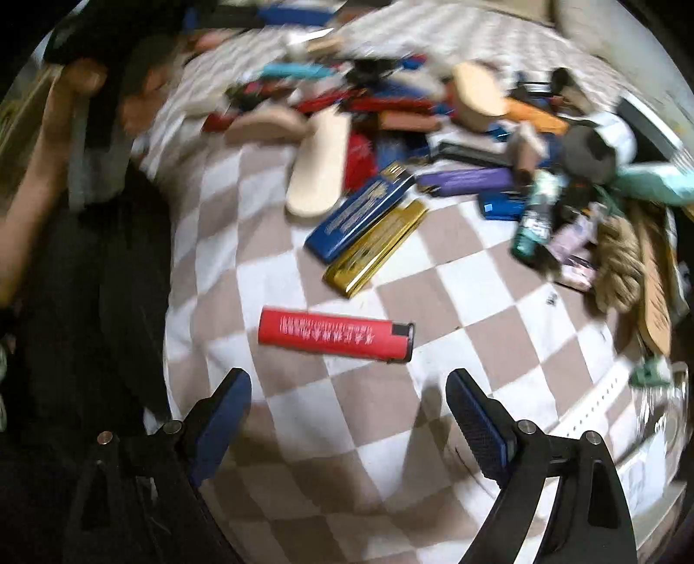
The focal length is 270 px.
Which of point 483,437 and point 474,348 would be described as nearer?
point 483,437

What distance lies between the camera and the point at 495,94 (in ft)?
0.551

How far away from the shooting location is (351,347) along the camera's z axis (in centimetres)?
12.9

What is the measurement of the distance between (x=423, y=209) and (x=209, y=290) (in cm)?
14.5

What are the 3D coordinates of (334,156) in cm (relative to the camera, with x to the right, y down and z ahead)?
(-1.1, -9.9, 16.8)

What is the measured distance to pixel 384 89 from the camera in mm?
205

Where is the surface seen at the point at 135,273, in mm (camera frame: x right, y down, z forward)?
(-151, -18, 145)

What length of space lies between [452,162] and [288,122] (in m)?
0.132

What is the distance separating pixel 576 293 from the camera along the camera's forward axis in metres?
0.135

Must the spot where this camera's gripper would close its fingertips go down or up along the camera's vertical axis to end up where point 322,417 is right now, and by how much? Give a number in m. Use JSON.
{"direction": "down", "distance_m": 0.024}

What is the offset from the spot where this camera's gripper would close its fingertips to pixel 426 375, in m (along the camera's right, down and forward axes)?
(0.038, 0.003, 0.000)

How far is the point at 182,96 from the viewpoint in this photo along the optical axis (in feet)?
0.836

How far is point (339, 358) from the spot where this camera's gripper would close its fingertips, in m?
0.010

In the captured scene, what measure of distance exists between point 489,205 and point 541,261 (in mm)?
53

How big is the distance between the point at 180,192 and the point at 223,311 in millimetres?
143

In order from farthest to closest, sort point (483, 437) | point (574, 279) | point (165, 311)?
point (165, 311)
point (574, 279)
point (483, 437)

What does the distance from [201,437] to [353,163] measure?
0.599 ft

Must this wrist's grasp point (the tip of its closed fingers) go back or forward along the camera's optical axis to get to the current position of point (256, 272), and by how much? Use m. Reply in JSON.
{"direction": "forward", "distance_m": 0.025}

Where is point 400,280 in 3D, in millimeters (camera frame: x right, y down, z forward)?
(28, -10, 149)

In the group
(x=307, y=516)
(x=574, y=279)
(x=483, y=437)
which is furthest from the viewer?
(x=574, y=279)

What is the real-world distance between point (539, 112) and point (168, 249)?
398mm

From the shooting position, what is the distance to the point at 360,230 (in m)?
0.151

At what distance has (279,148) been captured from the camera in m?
0.193

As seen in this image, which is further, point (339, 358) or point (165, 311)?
point (165, 311)

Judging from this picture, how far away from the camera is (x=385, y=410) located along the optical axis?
0.411 feet

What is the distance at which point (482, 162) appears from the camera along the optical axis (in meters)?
0.175
